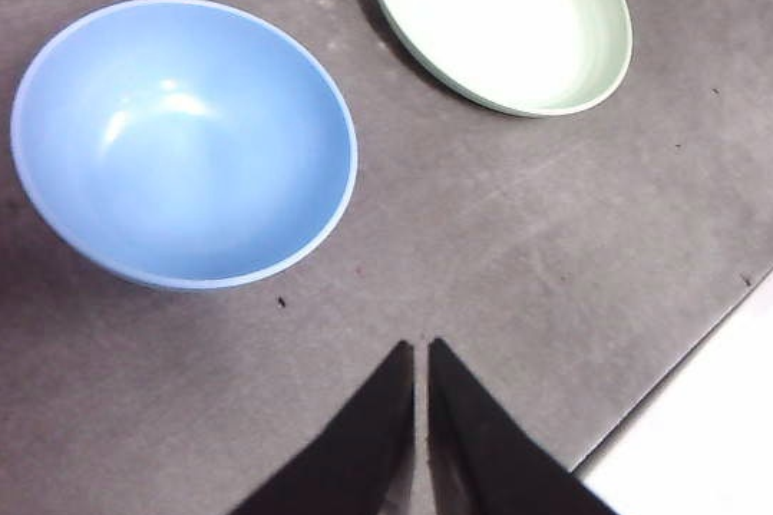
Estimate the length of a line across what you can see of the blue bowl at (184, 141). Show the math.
Physical size: about 13.6 cm
Edge pixels: (12, 144), (356, 144)
Size in pixels = 356 - 12 = 344 px
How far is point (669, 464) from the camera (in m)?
0.365
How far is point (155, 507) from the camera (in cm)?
26.1
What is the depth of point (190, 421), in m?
0.278
